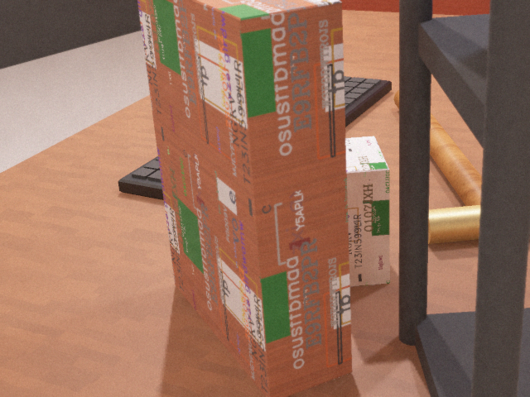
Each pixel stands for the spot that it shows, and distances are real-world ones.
<question>How much is the distance from the point at (399, 322) to the point at (363, 194)?</question>
<answer>9.2 centimeters.</answer>
<question>Is the point at (515, 379) or is the point at (458, 157) the farther one from the camera?</question>
<answer>The point at (458, 157).</answer>
<question>the point at (363, 194) or the point at (477, 45) nearer to camera</question>
<answer>The point at (477, 45).</answer>
<question>How far is the point at (477, 45) to the point at (458, 157)?</question>
<answer>34.9 centimeters.</answer>
<question>What is the true 3D distance from the point at (36, 107) to the point at (515, 379)?</question>
<answer>293.7 centimeters.</answer>
<question>How far is the point at (399, 322) from where the picture was taken?</question>
<answer>52.8 centimeters.</answer>
<question>Of the point at (36, 107) and the point at (303, 20), which is a longer way from the camera?</question>
<answer>The point at (36, 107).</answer>
